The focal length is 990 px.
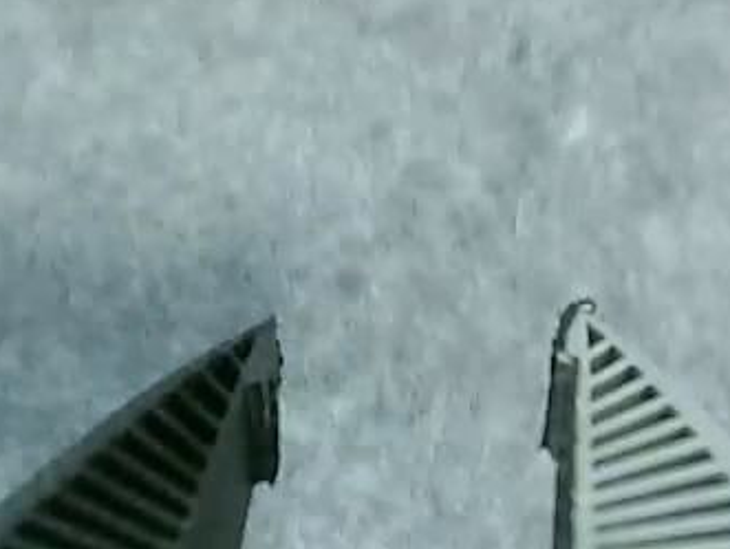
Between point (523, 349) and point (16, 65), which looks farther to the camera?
point (16, 65)

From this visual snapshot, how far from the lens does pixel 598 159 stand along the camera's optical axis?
201mm

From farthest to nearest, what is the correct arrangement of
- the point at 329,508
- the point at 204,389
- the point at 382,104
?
1. the point at 382,104
2. the point at 329,508
3. the point at 204,389

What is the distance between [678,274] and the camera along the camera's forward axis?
0.195 meters

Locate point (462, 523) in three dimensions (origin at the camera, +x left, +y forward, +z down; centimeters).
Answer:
(-1.8, 18.5, 4.5)

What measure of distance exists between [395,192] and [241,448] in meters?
0.096

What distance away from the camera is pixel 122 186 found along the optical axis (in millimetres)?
206

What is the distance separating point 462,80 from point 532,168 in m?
0.024

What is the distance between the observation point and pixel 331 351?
0.637ft

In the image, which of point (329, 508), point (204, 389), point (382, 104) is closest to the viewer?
point (204, 389)

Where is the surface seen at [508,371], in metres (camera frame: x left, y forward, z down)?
(-0.027, 0.192, 0.018)

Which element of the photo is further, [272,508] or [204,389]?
[272,508]

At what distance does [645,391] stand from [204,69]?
5.27 inches

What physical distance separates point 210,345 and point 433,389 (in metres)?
0.044

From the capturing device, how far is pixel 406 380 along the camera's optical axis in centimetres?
19.2

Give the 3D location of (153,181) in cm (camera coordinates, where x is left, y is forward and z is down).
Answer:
(4.4, 20.5, -1.9)

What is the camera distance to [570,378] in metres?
0.113

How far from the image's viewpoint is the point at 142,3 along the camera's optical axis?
21.6cm

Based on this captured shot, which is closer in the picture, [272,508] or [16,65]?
[272,508]

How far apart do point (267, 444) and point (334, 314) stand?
0.253 ft

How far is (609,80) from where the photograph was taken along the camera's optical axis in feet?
0.675

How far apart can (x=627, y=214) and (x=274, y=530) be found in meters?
0.091

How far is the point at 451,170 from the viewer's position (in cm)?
20.3
